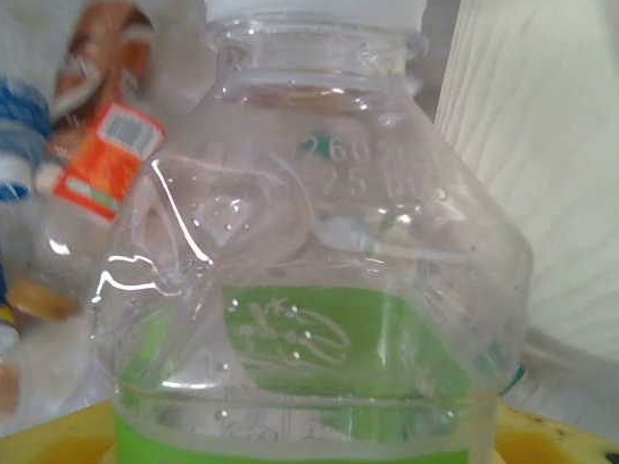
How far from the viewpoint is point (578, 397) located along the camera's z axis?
27.3 cm

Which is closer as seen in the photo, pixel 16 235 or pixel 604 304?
pixel 604 304

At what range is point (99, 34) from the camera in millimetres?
337

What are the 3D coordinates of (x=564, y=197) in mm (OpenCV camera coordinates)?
(89, -12, 158)

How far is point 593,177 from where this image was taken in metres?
0.143

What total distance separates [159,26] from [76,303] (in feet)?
0.897

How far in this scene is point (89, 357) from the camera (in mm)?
293

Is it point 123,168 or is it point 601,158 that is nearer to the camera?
point 601,158

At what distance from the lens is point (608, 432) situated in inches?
10.40

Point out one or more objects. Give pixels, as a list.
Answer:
- green-labelled bottle [308, 303]

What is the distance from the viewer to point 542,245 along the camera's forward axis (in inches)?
7.19

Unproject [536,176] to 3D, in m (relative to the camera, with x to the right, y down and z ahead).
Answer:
(0.083, -0.020, 0.165)

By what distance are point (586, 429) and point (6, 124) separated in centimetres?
43.1

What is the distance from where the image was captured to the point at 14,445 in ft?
0.211

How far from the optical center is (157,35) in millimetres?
416

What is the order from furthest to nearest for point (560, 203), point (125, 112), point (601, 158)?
point (125, 112) > point (560, 203) > point (601, 158)

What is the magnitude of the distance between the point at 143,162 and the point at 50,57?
0.207 meters

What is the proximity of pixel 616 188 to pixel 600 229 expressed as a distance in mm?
19
